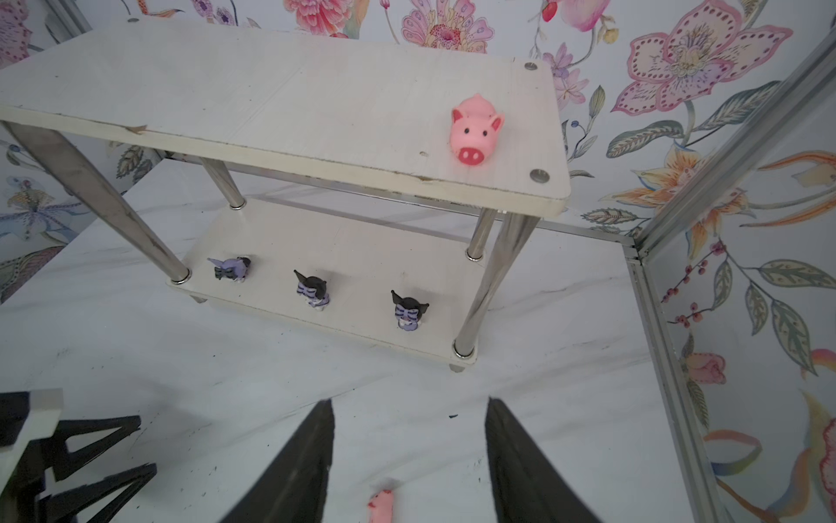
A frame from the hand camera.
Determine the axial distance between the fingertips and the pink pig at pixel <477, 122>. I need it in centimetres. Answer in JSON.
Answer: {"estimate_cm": 13.0}
